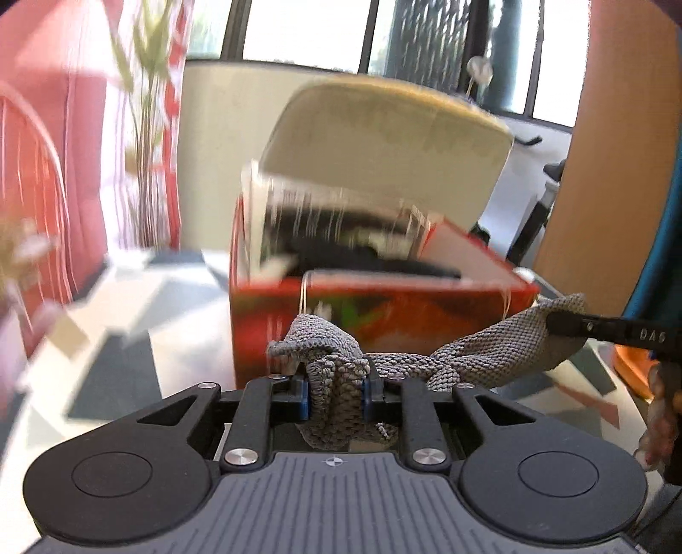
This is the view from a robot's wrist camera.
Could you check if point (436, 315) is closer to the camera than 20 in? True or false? true
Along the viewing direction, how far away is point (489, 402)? 3.2 in
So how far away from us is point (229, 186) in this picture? 60.8 in
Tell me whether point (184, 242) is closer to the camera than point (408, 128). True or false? false
